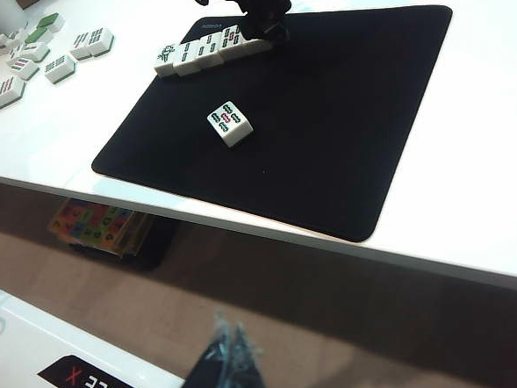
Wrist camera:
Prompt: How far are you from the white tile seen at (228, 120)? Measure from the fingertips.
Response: 13.3 inches

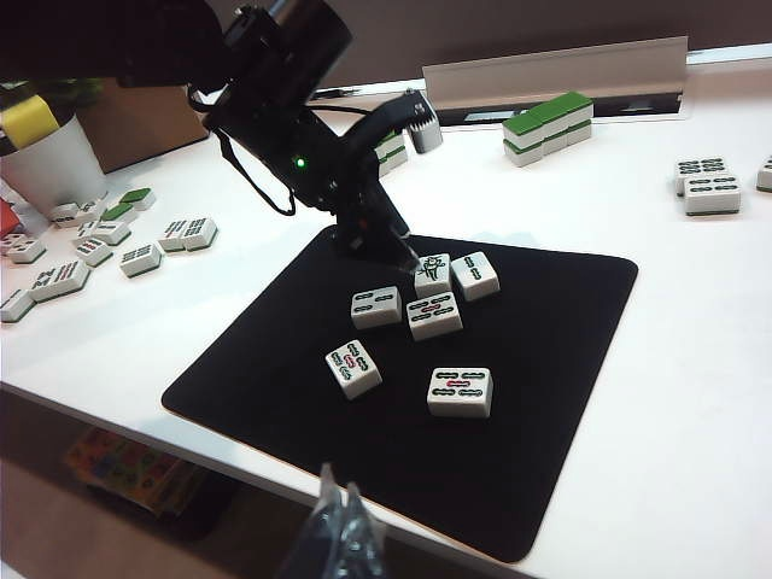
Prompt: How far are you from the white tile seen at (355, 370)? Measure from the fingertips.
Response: 13.8 inches

